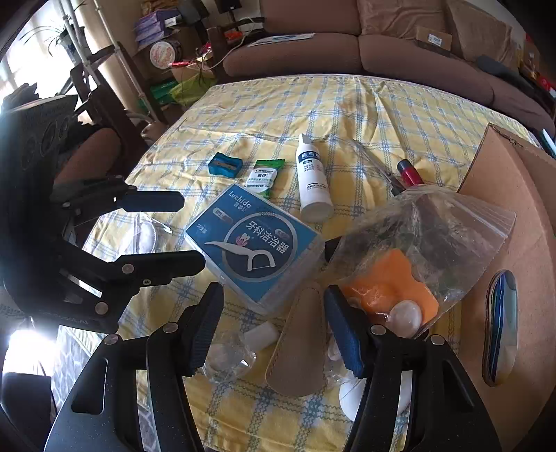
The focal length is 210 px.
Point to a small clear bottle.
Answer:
(236, 351)

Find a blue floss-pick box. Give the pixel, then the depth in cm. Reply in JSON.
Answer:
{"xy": [255, 252], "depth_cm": 12.3}

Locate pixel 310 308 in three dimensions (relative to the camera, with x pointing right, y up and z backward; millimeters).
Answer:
(22, -45, -118)

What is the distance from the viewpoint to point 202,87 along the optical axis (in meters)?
0.943

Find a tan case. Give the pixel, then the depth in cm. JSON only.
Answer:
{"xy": [301, 344], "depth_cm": 10.9}

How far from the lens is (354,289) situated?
108 mm

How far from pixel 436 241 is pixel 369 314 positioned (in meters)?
0.056

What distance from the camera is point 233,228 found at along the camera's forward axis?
0.136 m

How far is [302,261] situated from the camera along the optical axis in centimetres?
11.5

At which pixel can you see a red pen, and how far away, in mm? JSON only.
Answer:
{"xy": [410, 172], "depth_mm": 151}

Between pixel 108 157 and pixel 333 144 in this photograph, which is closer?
pixel 333 144

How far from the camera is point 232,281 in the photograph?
0.117 meters

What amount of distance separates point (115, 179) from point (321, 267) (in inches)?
7.27

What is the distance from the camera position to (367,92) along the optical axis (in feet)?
0.827

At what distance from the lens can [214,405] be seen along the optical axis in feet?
0.329

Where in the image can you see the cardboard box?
(530, 246)

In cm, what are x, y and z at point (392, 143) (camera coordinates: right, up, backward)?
(12.7, 9.2, -18.8)

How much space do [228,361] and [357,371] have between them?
0.080 m

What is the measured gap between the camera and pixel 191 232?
14.4cm

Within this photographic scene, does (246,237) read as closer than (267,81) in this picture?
Yes

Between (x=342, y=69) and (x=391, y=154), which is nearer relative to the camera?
(x=391, y=154)

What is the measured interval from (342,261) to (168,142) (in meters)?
0.309
